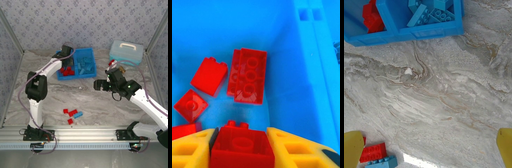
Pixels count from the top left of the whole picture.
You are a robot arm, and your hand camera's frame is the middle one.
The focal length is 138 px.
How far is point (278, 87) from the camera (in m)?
0.14
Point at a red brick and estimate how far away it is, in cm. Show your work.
Position in the image: (242, 148)
Opposite edges: (214, 144), (269, 144)
Size in the image = 269 - 214 = 55 px
Real size ≈ 3.0 cm
Depth = focal length · real size / size in the image = 138 · 3.0 / 55 = 7.5 cm
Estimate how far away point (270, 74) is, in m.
0.17
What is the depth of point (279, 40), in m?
0.13
